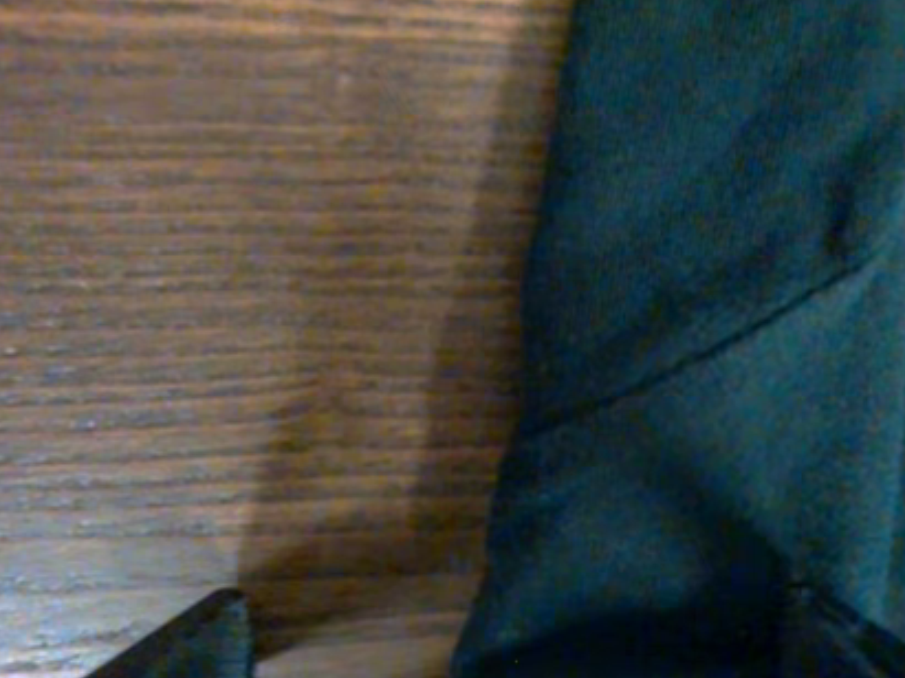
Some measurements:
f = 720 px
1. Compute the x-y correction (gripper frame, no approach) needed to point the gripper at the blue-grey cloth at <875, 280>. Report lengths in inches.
It's 2.0in right and 1.6in up.
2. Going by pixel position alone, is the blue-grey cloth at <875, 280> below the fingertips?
No.
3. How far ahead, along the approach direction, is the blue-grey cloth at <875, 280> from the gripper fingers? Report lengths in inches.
About 0.9in along the axis.
